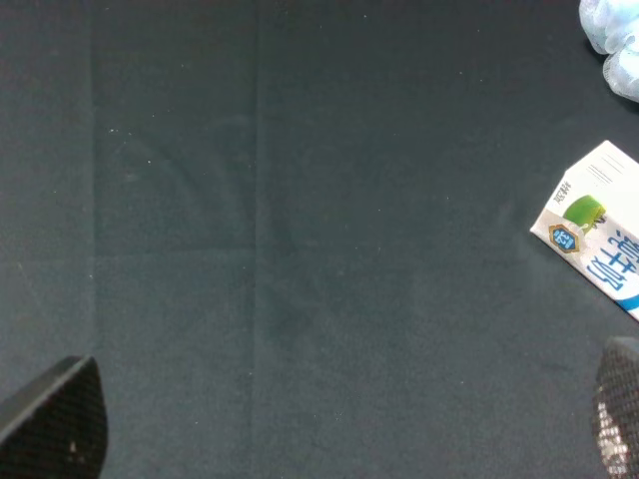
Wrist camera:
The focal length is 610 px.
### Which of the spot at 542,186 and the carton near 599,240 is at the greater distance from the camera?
The spot at 542,186 is deeper.

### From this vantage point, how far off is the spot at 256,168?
The depth is 425mm.

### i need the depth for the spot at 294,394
342mm.

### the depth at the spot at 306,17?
About 507mm.

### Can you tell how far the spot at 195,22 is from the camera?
It's roughly 501mm from the lens.

